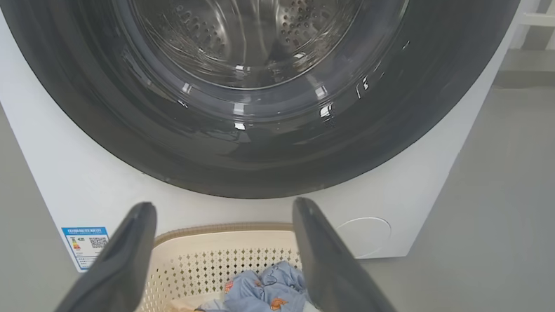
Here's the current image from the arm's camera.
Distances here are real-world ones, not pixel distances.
Let me check the distance from the spot at x=271, y=58 to the spot at x=181, y=160. Say it as you would aloud. sixteen centimetres
Distance between the door at x=263, y=43 and the spot at x=71, y=151 please
Say it as you would aloud. twenty-seven centimetres
